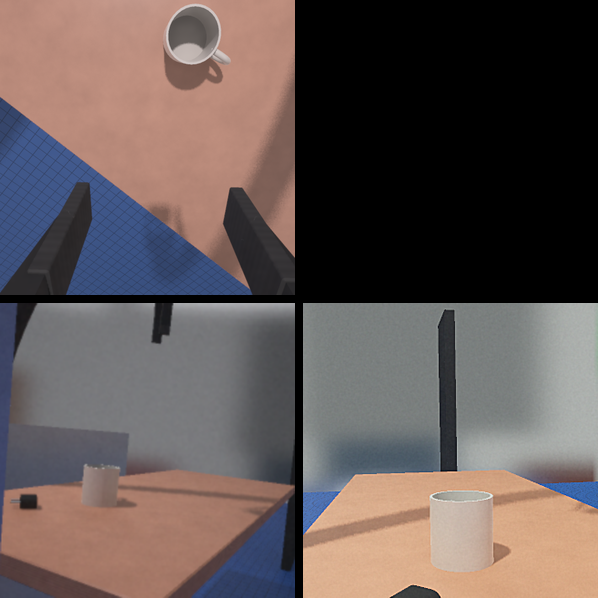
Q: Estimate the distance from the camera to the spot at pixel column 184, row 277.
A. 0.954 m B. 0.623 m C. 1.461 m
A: C. 1.461 m
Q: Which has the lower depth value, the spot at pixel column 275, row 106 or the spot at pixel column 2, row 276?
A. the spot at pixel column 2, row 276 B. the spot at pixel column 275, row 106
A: B. the spot at pixel column 275, row 106
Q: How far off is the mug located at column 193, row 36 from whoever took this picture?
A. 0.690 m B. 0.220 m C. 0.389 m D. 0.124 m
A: C. 0.389 m
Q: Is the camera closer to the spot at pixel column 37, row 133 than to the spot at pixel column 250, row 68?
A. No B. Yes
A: A. No
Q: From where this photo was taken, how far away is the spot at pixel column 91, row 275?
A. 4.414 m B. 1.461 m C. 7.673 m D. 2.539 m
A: B. 1.461 m
